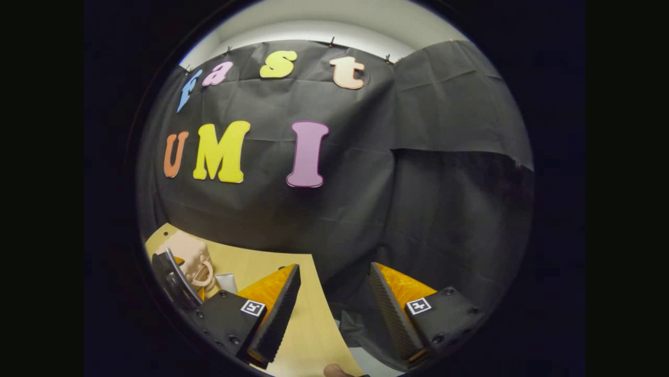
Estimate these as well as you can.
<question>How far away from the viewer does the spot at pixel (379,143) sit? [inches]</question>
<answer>about 32.6in</answer>
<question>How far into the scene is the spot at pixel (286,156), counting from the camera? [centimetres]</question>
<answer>about 72.1cm</answer>
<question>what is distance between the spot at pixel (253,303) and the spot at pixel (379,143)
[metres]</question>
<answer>about 0.912m</answer>
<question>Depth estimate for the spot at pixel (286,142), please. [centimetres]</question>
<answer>about 70.8cm</answer>
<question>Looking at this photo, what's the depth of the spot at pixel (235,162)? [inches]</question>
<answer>about 26.4in</answer>
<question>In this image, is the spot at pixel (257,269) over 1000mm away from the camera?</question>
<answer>no</answer>
